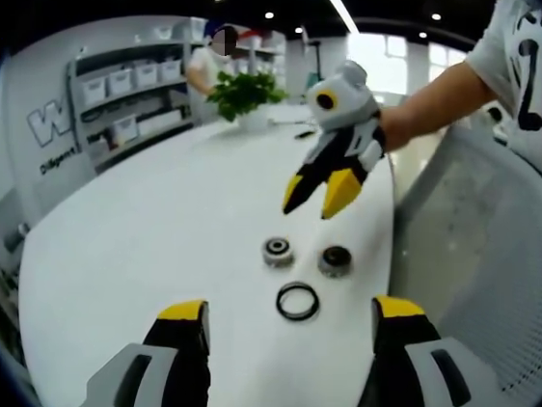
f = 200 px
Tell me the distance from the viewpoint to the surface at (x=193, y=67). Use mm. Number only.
1264
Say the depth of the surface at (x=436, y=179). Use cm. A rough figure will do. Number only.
25
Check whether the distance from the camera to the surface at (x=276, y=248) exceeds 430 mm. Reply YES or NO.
NO
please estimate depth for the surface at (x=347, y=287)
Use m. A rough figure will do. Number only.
0.21
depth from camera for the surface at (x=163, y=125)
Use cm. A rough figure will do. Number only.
223
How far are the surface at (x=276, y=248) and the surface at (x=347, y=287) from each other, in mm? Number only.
100
